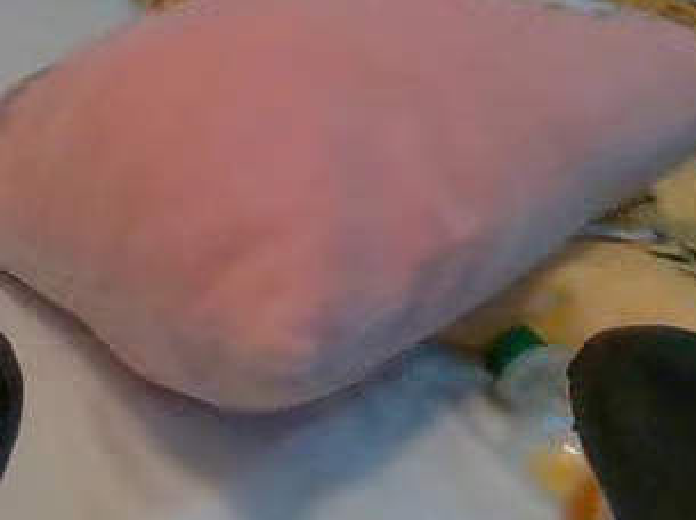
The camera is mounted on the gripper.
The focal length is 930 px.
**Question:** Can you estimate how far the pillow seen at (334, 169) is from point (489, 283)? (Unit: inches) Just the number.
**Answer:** 3.9

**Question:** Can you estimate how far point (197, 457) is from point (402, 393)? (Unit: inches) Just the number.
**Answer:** 4.3

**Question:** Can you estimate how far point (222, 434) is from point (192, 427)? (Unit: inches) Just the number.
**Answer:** 0.5

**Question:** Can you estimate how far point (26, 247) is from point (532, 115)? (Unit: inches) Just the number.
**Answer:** 8.8

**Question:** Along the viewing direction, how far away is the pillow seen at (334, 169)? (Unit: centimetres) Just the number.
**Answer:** 33.6

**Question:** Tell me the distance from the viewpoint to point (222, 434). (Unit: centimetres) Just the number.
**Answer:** 37.9

